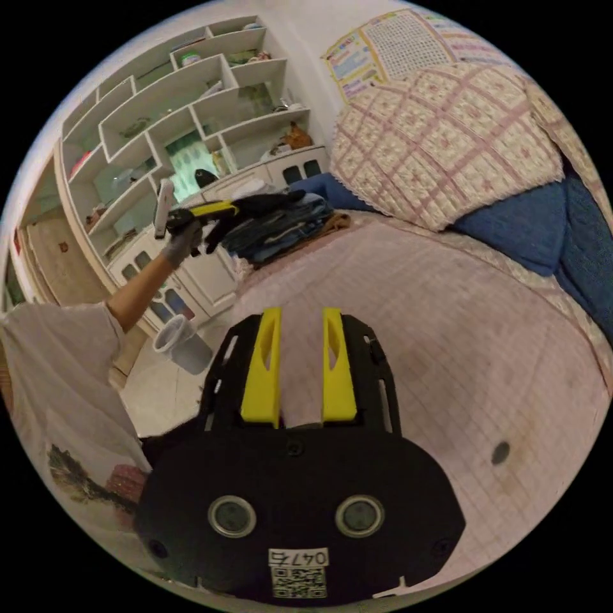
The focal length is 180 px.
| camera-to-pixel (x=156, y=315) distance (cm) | 128.3 |
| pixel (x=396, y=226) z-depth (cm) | 52.9 |
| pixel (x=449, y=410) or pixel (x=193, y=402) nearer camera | pixel (x=449, y=410) |
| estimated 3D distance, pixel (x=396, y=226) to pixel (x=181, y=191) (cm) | 171.8 |
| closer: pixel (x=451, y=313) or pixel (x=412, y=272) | pixel (x=451, y=313) |
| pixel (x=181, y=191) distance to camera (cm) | 115.2 |
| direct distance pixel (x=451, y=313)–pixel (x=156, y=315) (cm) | 190.6 |
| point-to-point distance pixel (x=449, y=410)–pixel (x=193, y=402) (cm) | 141.3 |
